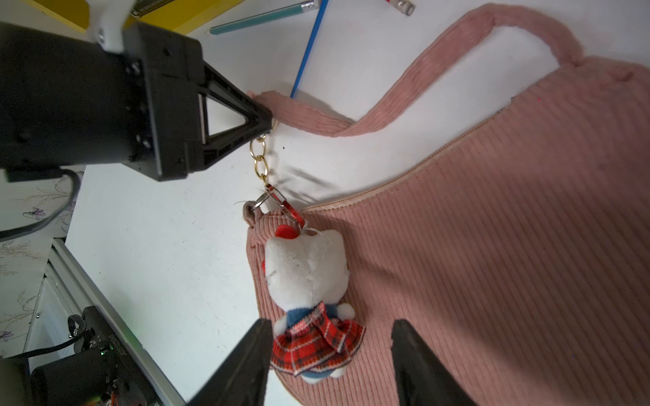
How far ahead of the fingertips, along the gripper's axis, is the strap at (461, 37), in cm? 12.4 centimetres
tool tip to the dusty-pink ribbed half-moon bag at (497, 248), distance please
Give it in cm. 10.5 centimetres
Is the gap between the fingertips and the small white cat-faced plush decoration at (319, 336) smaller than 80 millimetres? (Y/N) Y
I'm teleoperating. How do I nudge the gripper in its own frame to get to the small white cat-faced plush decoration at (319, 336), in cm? left by 0.5 centimetres, down by 3.3 centimetres, forward by 2.1 centimetres
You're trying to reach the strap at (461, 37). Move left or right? right
